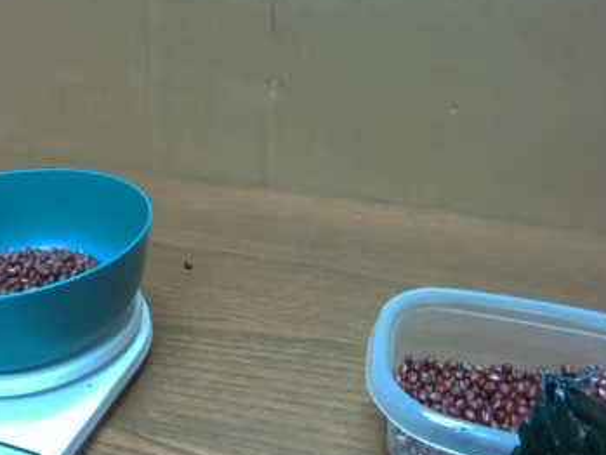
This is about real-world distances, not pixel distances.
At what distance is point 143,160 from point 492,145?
39.7cm

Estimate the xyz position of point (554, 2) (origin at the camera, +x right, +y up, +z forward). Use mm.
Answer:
(228, 205, 519)

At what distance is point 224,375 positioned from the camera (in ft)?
1.21

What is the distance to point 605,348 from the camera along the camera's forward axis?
329 millimetres

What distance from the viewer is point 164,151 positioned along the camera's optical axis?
26.12 inches

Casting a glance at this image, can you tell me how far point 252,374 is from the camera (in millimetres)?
374

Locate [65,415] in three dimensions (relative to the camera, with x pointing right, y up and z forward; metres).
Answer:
(-0.129, -0.102, 0.300)

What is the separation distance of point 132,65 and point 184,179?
145 mm

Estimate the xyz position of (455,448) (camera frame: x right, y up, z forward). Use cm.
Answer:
(6.5, -9.4, 25.0)

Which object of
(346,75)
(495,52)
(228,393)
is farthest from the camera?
(346,75)

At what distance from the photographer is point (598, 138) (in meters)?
0.56

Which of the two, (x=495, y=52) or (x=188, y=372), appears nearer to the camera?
(x=188, y=372)

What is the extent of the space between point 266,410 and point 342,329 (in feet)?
0.33

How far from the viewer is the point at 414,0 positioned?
540mm

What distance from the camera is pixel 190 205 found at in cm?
59.9

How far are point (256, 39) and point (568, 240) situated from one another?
0.38 m

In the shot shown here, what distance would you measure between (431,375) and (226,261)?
223 mm

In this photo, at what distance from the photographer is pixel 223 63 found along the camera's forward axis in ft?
1.98

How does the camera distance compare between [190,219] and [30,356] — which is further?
[190,219]

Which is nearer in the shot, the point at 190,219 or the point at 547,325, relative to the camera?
the point at 547,325

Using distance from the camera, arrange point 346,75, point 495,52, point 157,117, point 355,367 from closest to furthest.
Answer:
point 355,367
point 495,52
point 346,75
point 157,117

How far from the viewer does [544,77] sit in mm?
547

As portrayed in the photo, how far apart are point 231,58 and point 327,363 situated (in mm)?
359
